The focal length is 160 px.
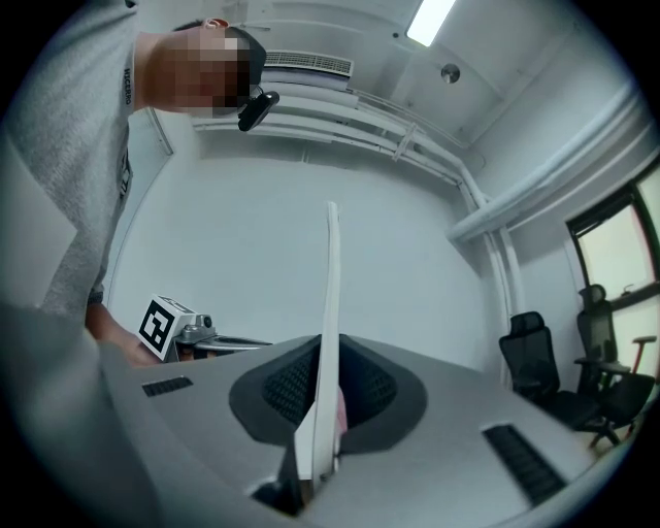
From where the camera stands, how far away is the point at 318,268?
95.2 centimetres

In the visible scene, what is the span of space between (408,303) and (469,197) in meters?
1.37

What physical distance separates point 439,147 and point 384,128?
2.059ft

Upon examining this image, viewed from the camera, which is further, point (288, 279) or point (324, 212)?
point (324, 212)

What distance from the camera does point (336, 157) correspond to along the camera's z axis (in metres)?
1.33

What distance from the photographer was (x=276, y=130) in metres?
1.00

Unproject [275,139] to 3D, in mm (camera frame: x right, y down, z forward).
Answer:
(-541, -1202, 1268)

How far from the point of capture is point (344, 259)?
1016 mm

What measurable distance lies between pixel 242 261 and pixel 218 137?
4.811 feet

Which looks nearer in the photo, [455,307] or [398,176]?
[455,307]

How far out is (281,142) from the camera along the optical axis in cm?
126.4

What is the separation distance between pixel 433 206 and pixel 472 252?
71.0cm

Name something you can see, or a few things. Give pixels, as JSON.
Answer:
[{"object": "notebook", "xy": [330, 309]}]

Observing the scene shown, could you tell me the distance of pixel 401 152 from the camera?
48.32 inches

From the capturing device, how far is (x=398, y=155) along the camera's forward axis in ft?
4.12

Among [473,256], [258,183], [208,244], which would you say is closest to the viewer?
[208,244]

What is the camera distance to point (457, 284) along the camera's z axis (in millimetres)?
1213

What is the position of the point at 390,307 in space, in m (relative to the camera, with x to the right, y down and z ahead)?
(0.409, 0.323, 0.997)
